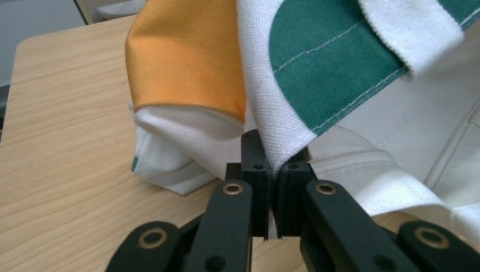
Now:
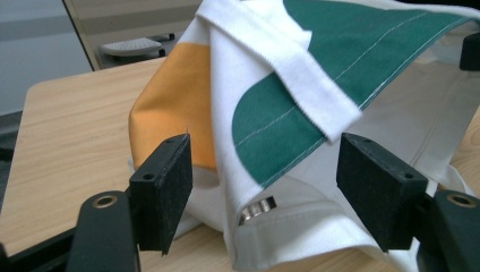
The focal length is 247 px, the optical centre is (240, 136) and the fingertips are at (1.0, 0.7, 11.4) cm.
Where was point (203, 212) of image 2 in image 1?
[219, 166]
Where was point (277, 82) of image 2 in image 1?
out of view
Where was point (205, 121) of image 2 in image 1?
[222, 54]
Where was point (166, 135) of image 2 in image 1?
[174, 68]
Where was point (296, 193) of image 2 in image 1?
[336, 141]
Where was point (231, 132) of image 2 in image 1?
[268, 51]
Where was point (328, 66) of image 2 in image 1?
out of view
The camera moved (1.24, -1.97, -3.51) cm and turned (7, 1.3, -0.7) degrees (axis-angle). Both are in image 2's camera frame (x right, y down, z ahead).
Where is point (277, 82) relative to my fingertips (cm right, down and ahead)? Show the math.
In image 1: out of view, so can't triangulate
Depth ≈ 14.0 cm
Right of the camera = (x − centre x) × depth / focal length = (277 − 240) × 14.0 / 247 = 2.1 cm
Down from the camera = (y − centre y) × depth / focal length = (82 − 136) × 14.0 / 247 = -3.1 cm
From the fingertips = (right, down, depth) − fingertips = (2.1, -3.1, 14.0) − (1.0, 0.7, 11.4) = (1.1, -3.8, 2.6) cm
Would closing now pinch that exact spot? no
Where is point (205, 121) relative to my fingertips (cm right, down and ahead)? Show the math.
In image 1: (222, 54)
Lens distortion: small
With the camera's turn undone = (222, 54) rotated by (-7, -1.3, 0.7) degrees = (218, 86)
Parallax in y = 86 − 121 = -35 px
Pixels from centre = 86 − 136 = -50 px
Depth = (focal length × move down − pixels from centre × move ahead) / parallax = (247 × (-1.97) − (-50) × (-3.51)) / (-35) = (-486.59 − 175.5) / (-35) = -662.09 / (-35) = 18.9 cm
Right of the camera = (x − centre x) × depth / focal length = (205 − 240) × 18.9 / 247 = -2.7 cm
Down from the camera = (y − centre y) × depth / focal length = (121 − 136) × 18.9 / 247 = -1.1 cm
From the fingertips = (right, down, depth) − fingertips = (-2.7, -1.1, 18.9) − (1.0, 0.7, 11.4) = (-3.7, -1.8, 7.5) cm
Would closing now pinch that exact spot? no
